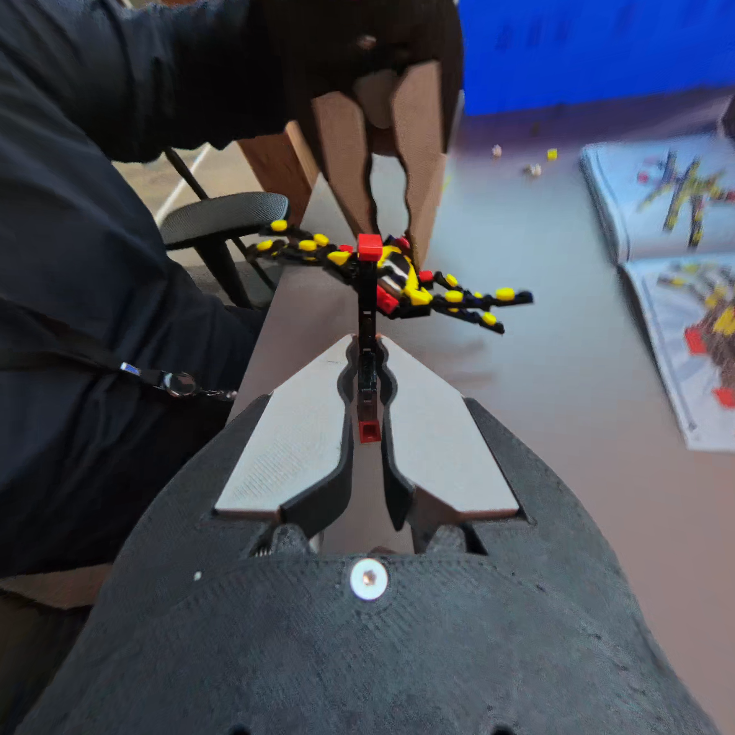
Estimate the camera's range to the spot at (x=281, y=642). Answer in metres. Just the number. 0.043
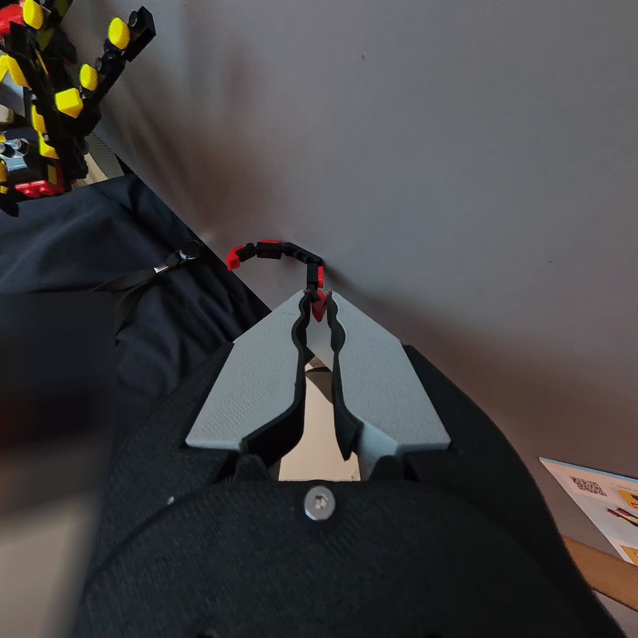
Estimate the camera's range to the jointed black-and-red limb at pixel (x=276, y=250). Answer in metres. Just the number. 0.175
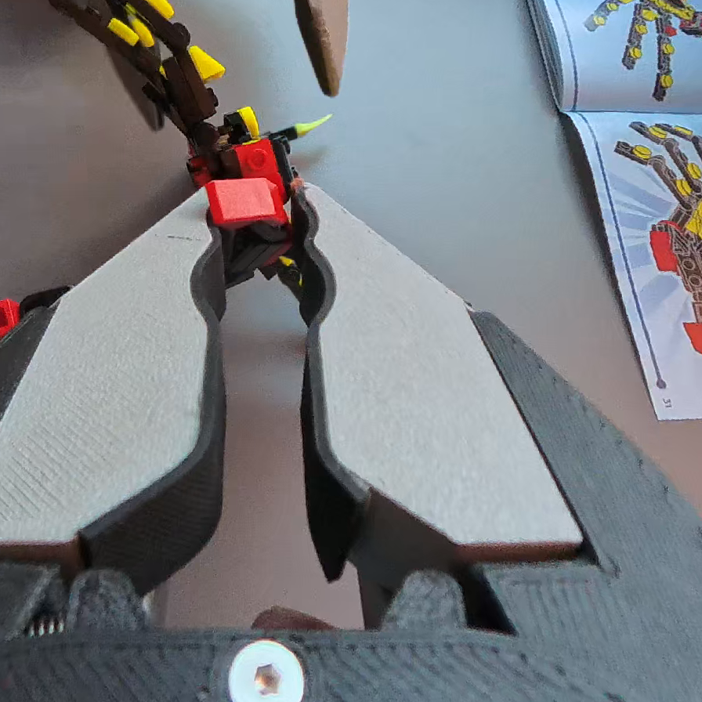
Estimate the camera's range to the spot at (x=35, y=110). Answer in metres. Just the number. 0.237
